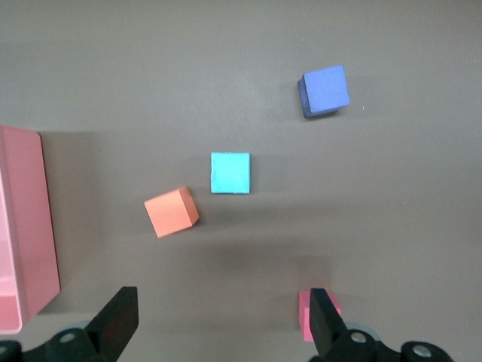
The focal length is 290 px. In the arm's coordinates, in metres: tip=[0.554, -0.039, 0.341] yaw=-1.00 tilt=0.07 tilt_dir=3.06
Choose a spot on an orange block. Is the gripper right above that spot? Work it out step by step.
Orange block: pixel (173, 211)
Going straight down, the gripper lands at: (246, 191)
Offset right in the image: about -0.111 m
Offset up in the image: about -0.020 m
Image right, in the arm's axes = (cos(yaw), sin(yaw)) = (cos(-1.00), sin(-1.00)) = (0.540, -0.841)
Image up, in the arm's axes = (-sin(yaw), cos(yaw)) = (0.841, 0.540)
Move = offset right * image right + offset up * image up = -0.111 * (0.540, -0.841) + (-0.020) * (0.841, 0.540) = (-0.077, 0.083) m
Goal = tip + move = (0.554, -0.039) + (-0.077, 0.083) = (0.477, 0.044) m
Distance to move = sqrt((-0.077)^2 + 0.083^2) = 0.113 m
Lined up (within 0.02 m)? 0.113 >= 0.02, so no
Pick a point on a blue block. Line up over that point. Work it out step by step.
Blue block: pixel (230, 167)
Going straight down, the gripper lands at: (246, 191)
Offset right in the image: about -0.022 m
Offset up in the image: about 0.046 m
Image right, in the arm's axes = (cos(yaw), sin(yaw)) = (cos(-1.00), sin(-1.00)) = (0.540, -0.841)
Image up, in the arm's axes = (-sin(yaw), cos(yaw)) = (0.841, 0.540)
Move = offset right * image right + offset up * image up = -0.022 * (0.540, -0.841) + 0.046 * (0.841, 0.540) = (0.027, 0.043) m
Goal = tip + move = (0.554, -0.039) + (0.027, 0.043) = (0.581, 0.004) m
Distance to move = sqrt(0.027^2 + 0.043^2) = 0.051 m
Already lined up (within 0.02 m)? 0.051 >= 0.02, so no
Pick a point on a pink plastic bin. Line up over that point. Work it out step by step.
Pink plastic bin: pixel (28, 273)
Going straight down, the gripper lands at: (246, 191)
Offset right in the image: about -0.345 m
Offset up in the image: about -0.113 m
Image right, in the arm's axes = (cos(yaw), sin(yaw)) = (cos(-1.00), sin(-1.00)) = (0.540, -0.841)
Image up, in the arm's axes = (-sin(yaw), cos(yaw)) = (0.841, 0.540)
Move = offset right * image right + offset up * image up = -0.345 * (0.540, -0.841) + (-0.113) * (0.841, 0.540) = (-0.281, 0.229) m
Goal = tip + move = (0.554, -0.039) + (-0.281, 0.229) = (0.273, 0.190) m
Distance to move = sqrt((-0.281)^2 + 0.229^2) = 0.362 m
Already lined up (within 0.02 m)? 0.362 >= 0.02, so no
